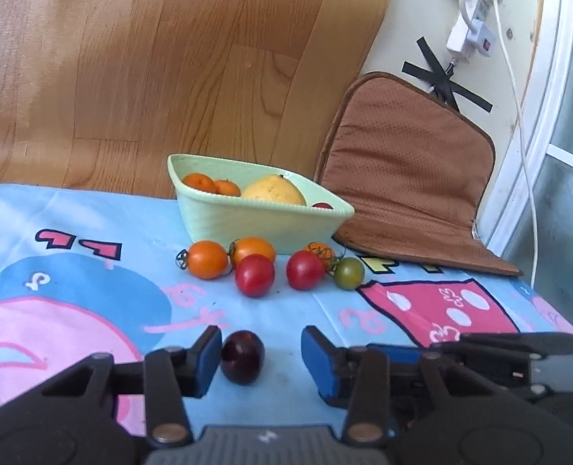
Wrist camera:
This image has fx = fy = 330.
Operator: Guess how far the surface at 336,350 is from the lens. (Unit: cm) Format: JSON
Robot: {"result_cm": 11.2}
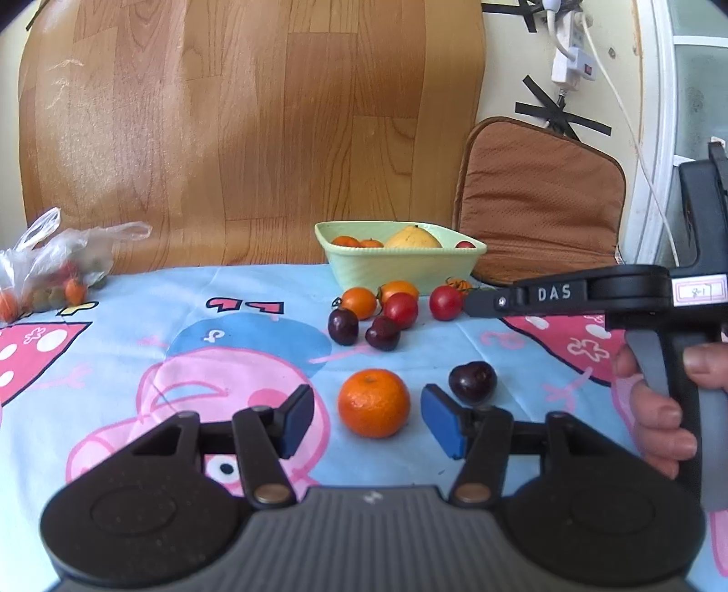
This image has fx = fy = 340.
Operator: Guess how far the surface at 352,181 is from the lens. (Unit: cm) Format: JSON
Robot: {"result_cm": 44.2}
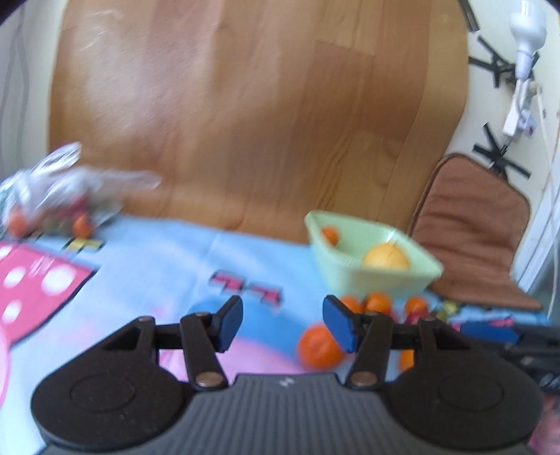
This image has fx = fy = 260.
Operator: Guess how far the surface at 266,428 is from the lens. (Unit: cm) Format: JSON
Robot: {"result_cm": 4.3}
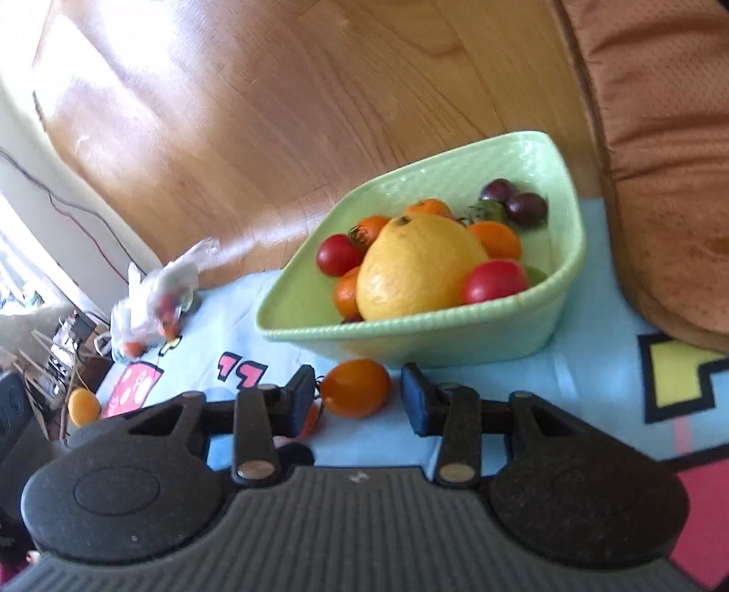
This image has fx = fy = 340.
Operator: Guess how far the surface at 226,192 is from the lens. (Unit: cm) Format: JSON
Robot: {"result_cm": 39.0}
